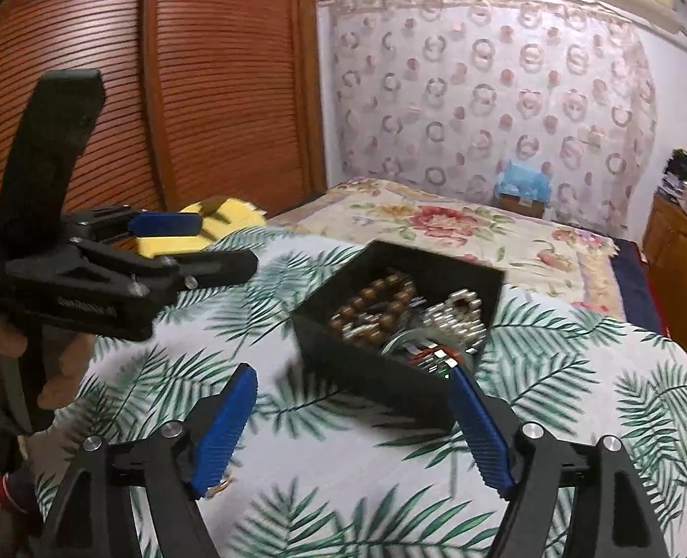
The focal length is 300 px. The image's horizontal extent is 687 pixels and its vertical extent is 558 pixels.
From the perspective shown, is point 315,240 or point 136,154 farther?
point 136,154

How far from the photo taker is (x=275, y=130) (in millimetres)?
1132

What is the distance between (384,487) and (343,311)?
140 millimetres

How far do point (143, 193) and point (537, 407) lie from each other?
1026mm

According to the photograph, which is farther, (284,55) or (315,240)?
(284,55)

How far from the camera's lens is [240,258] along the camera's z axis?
138mm

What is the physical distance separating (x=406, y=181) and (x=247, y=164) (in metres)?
1.368

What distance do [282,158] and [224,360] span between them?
1145 mm

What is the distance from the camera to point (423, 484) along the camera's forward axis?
0.146 m

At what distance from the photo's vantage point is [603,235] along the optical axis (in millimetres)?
1431

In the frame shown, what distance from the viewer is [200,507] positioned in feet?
0.445

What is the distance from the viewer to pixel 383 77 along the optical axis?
1771mm

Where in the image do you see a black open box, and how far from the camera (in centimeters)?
(354, 367), 19.0 centimeters

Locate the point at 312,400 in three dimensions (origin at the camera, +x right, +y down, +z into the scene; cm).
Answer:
(-2.3, 8.9, 20.8)

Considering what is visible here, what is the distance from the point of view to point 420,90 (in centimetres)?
170.6

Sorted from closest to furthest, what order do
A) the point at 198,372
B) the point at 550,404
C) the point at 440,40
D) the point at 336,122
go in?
the point at 550,404, the point at 198,372, the point at 440,40, the point at 336,122

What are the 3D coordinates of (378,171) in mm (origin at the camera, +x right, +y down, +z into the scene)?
(258, -818, 2187)

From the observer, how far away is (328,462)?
0.166m
